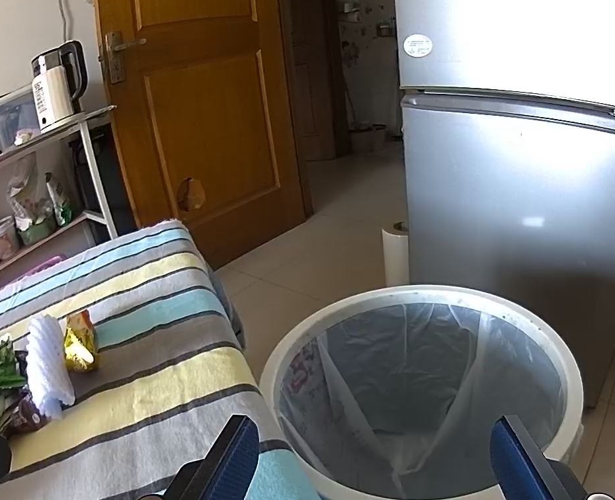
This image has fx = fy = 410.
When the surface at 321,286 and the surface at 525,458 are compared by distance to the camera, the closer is the surface at 525,458.
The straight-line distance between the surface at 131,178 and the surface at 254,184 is 54 centimetres.
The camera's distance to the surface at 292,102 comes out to 173 centimetres.
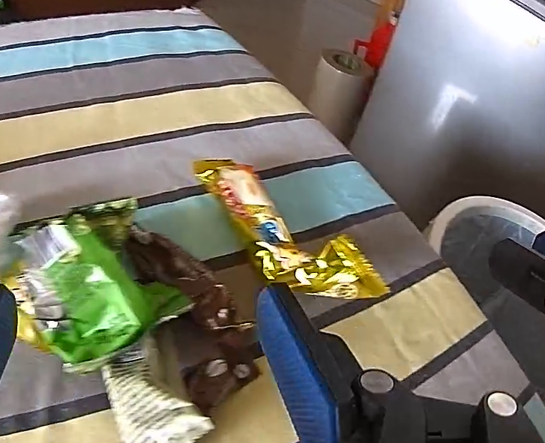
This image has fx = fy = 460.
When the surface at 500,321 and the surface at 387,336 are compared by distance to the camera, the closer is the surface at 387,336.
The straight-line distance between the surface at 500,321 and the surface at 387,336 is 32 centimetres.
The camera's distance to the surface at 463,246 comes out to 45 centimetres.
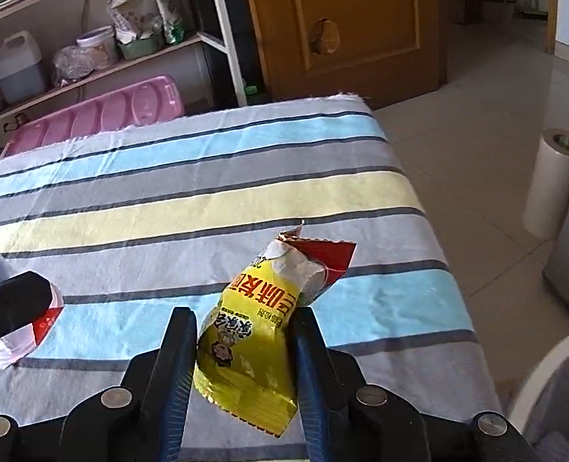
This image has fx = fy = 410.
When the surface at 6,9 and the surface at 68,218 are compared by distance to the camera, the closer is the surface at 68,218.
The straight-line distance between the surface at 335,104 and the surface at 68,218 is 28 centimetres.
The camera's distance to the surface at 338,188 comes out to 30 centimetres.
